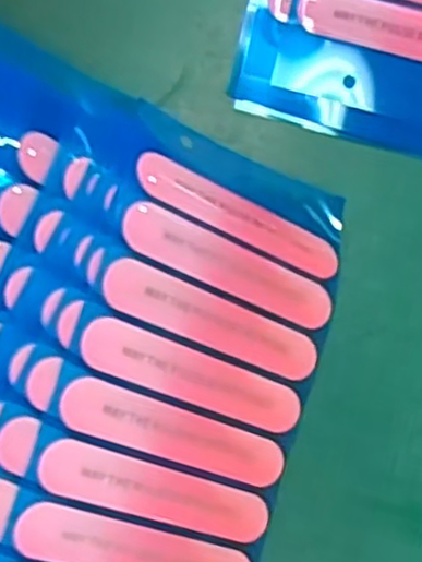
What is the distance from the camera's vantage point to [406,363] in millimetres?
176

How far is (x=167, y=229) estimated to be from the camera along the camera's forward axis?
6.00 inches

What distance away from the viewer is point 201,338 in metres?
0.155

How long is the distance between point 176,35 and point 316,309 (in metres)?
0.078

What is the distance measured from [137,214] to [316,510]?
7.4 centimetres

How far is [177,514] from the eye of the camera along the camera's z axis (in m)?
0.151

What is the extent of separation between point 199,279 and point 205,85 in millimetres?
59

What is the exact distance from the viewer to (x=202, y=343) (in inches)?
6.14

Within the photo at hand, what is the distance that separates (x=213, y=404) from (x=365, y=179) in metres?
0.068

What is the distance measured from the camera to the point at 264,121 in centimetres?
19.0

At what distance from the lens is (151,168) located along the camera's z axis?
0.154m

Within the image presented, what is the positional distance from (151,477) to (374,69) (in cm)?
10.4

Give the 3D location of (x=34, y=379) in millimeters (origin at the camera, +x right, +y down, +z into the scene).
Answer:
(-32, 18, 141)

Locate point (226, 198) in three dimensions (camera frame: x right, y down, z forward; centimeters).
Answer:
(0.3, -1.7, 16.3)

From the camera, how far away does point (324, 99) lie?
186mm

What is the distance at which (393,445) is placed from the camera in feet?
0.564

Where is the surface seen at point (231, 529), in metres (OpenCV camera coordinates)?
(0.004, 0.051, 0.157)
